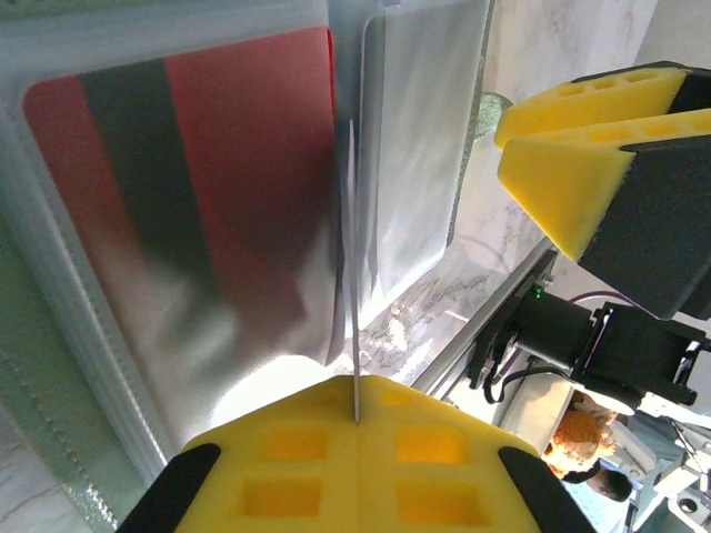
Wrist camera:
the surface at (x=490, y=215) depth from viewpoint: 9.9 in
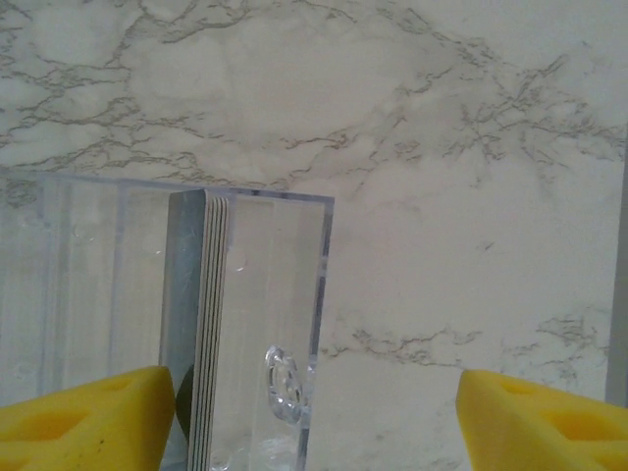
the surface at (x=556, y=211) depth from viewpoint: 9.1 in
